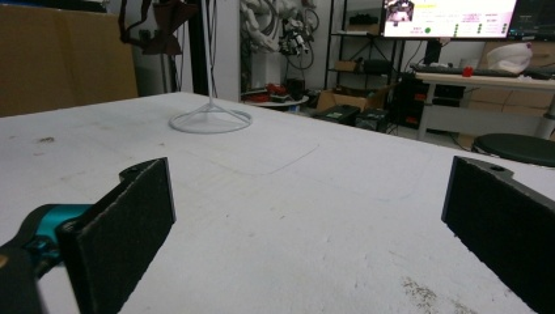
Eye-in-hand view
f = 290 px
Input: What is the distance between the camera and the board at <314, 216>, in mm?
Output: Roughly 234 mm
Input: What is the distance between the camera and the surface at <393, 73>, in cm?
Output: Roughly 295.0 cm
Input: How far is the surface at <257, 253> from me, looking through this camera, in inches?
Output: Roughly 7.6 in
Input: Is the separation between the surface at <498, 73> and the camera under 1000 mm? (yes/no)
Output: No
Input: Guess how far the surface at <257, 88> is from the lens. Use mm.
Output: Roughly 3243 mm
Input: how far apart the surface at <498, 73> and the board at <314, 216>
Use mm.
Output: Roughly 1491 mm
